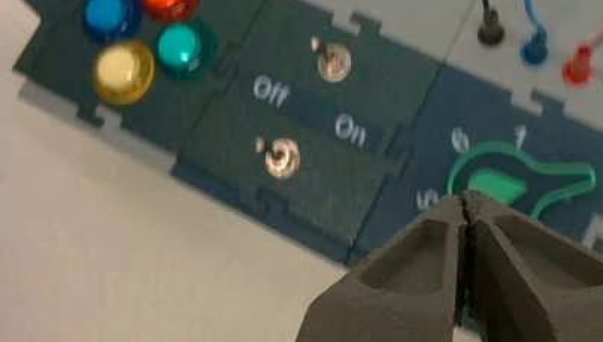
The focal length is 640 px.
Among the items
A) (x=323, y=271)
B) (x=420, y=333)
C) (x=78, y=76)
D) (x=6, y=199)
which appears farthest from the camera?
(x=6, y=199)

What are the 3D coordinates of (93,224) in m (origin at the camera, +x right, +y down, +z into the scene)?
(-0.129, 0.033, 0.440)

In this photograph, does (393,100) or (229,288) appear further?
(229,288)

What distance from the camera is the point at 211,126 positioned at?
1.088 feet

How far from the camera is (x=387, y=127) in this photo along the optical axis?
306 millimetres

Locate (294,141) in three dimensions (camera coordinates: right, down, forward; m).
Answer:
(-0.002, -0.015, 0.318)

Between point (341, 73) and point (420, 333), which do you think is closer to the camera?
point (420, 333)

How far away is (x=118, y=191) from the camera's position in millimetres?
439

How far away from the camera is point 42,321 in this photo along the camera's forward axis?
1.442 ft

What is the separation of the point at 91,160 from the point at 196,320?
12.7 centimetres

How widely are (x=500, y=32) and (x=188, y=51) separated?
0.513ft

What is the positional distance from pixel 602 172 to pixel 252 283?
0.721ft

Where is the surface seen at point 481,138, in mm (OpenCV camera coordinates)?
(86, -15, 293)

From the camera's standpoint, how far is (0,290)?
1.479ft

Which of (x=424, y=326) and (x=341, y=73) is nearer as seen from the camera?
(x=424, y=326)

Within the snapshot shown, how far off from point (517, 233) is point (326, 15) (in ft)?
0.77

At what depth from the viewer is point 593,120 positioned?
0.28 metres

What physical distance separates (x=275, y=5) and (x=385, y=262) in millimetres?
255

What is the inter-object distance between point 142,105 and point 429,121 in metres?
0.15

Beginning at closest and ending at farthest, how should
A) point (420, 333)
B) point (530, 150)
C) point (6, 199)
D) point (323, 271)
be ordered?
point (420, 333) < point (530, 150) < point (323, 271) < point (6, 199)

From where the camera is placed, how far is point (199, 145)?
332 millimetres

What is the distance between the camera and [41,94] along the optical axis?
36.1cm

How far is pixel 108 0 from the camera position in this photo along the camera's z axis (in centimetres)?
34.8
